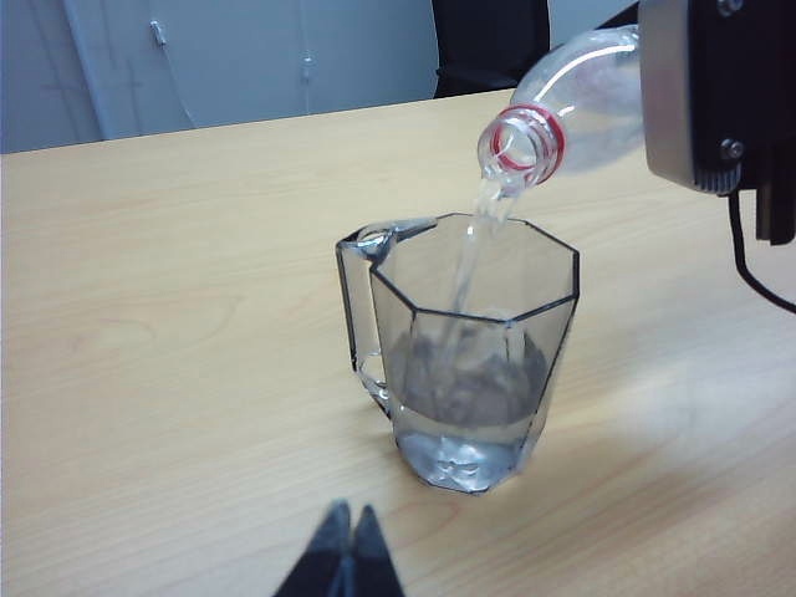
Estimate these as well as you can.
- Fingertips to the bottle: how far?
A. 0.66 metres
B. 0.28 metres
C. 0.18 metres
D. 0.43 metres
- C
